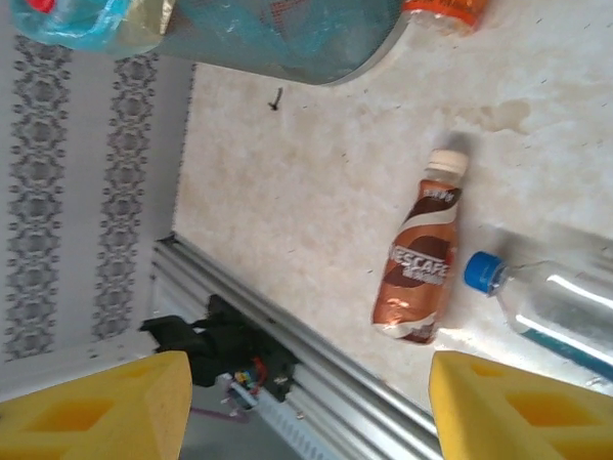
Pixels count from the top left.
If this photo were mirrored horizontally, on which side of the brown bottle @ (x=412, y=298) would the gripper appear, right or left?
right
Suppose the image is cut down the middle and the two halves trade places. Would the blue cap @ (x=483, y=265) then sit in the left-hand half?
yes
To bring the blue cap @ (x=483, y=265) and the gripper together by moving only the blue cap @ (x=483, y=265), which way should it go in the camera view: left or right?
left
